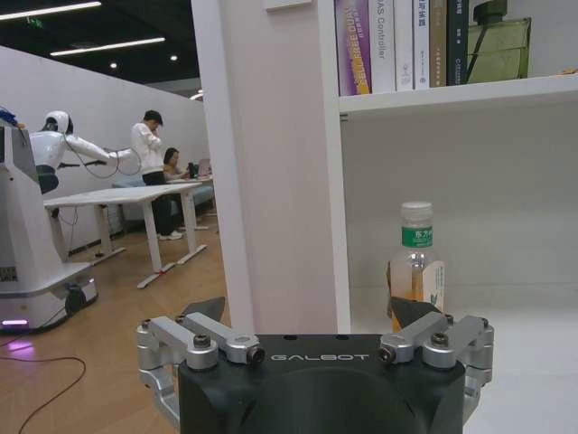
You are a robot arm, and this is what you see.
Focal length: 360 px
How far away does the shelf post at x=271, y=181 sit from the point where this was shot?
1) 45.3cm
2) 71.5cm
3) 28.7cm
2) 71.5cm

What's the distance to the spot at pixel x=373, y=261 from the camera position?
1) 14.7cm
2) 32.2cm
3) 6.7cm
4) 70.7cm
4) 70.7cm

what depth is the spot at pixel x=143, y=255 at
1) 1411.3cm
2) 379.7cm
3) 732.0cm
2) 379.7cm

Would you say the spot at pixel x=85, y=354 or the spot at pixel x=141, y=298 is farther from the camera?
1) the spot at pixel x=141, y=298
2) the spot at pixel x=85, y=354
1) the spot at pixel x=141, y=298

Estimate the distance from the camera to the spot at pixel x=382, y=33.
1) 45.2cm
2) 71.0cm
1) 45.2cm

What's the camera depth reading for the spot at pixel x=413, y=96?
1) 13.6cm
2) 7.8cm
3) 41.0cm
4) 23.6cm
3) 41.0cm

